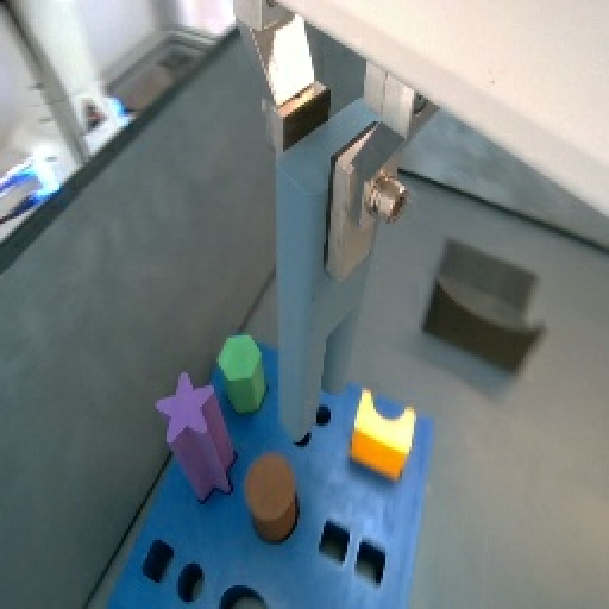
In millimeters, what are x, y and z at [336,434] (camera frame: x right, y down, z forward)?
(39, 95, 370)

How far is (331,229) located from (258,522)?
0.227m

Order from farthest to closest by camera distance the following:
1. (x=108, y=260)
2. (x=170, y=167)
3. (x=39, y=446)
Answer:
(x=170, y=167), (x=108, y=260), (x=39, y=446)

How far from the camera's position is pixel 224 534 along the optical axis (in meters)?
0.329

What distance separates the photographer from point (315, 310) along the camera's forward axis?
0.167 metres

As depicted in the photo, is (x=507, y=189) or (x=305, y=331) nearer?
(x=305, y=331)

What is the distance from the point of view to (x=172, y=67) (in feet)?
3.104

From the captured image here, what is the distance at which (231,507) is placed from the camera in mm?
339

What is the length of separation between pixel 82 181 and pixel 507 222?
58.7 centimetres

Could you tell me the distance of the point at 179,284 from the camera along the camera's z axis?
17.13 inches

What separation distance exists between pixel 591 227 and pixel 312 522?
0.528 m

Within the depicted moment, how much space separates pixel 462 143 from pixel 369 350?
322mm

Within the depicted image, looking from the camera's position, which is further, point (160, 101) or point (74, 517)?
point (160, 101)

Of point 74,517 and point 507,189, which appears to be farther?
point 507,189

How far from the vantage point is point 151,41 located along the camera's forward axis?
37.32 inches

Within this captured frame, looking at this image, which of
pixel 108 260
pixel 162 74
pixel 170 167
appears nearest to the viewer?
pixel 108 260

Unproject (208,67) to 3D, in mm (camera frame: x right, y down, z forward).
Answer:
(-118, -237, 489)

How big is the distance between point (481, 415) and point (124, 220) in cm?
43.4

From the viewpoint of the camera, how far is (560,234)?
565 millimetres

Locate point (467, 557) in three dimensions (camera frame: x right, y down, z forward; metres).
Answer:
(0.166, 0.184, 0.360)

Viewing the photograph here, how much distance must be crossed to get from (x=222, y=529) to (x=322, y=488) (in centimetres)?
9.4

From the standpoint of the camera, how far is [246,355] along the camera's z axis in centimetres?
35.6

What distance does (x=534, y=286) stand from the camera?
0.482m
